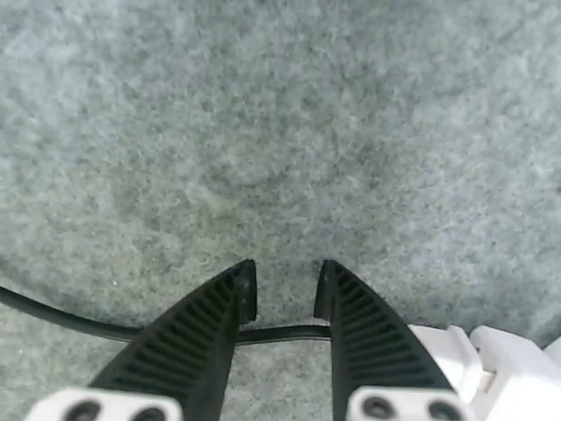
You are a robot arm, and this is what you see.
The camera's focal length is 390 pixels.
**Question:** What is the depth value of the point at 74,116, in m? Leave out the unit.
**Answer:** 0.112

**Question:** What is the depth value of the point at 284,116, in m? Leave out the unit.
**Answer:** 0.115

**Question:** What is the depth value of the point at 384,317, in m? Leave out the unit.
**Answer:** 0.101

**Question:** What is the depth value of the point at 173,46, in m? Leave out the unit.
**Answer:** 0.109

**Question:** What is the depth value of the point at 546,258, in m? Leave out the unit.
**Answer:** 0.129

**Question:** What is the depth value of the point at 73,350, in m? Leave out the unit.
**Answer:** 0.130

